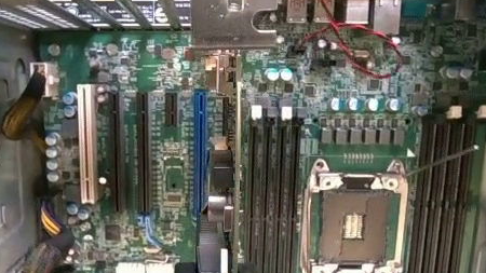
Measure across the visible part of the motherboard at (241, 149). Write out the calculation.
Actual span ≈ 32.2 cm
Endpoints: (44, 129), (479, 174)
Span in pixels = √((479 − 44)² + (174 − 129)²) = 437 px
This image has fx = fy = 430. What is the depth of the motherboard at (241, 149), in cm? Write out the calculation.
Distance = focal length × actual span ÷ span in pixels = 430 × 32.2 ÷ 437 = 31.7 cm
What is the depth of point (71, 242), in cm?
27.1
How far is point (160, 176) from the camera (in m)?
0.32
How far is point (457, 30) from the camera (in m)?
0.29
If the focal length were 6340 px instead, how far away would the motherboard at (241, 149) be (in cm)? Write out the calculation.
Distance = focal length × actual span ÷ span in pixels = 6340 × 32.2 ÷ 437 = 467.2 cm
